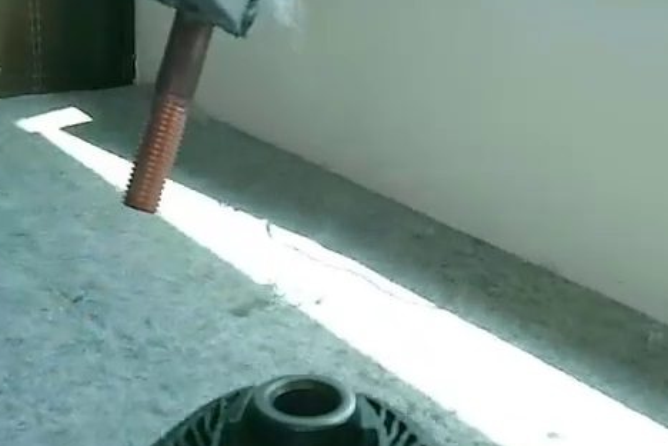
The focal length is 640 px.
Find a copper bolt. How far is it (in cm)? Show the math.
Pixel: (189, 39)
Endpoints: (139, 210), (195, 19)
Span in pixels = √((195 - 139)² + (210 - 19)²) = 199 px
Physical span ≈ 4.8 cm
Depth = focal length · physical span / span in pixels = 640 · 4.8 / 199 = 15.4 cm
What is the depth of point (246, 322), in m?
0.378
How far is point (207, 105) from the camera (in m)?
0.689
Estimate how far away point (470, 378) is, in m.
0.364
